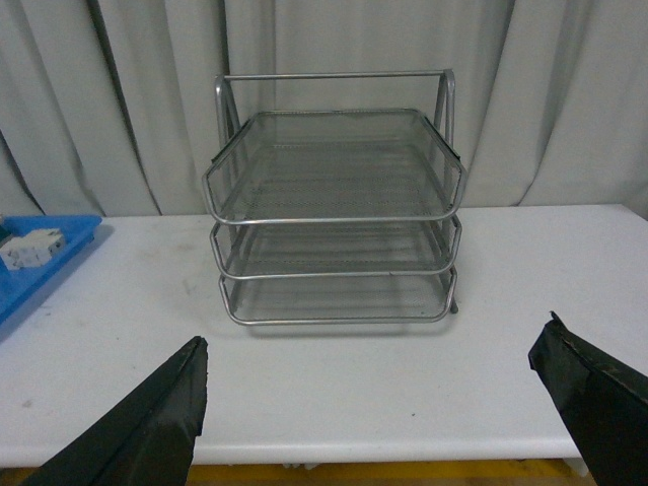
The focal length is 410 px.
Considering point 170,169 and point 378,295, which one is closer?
point 378,295

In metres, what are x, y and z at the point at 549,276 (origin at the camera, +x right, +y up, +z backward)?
(0.316, -0.047, -0.562)

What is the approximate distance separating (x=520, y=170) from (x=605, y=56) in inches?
7.73

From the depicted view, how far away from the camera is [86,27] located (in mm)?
574

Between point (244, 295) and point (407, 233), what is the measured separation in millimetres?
285

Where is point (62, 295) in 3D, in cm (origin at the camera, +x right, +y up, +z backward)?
(-36.4, -7.3, -55.6)

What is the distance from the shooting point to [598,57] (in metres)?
0.577

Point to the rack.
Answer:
[334, 216]

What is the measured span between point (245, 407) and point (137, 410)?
35.0 centimetres

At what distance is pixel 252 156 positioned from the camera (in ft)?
2.007

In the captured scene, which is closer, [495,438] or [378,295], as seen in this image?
[495,438]

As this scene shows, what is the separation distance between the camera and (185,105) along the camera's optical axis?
24.54 inches

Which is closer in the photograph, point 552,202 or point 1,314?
point 1,314

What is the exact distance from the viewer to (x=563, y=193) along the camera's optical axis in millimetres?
712

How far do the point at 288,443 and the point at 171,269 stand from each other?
343mm

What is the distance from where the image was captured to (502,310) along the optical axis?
0.504 metres

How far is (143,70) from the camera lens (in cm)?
60.7

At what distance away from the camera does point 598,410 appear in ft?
0.263
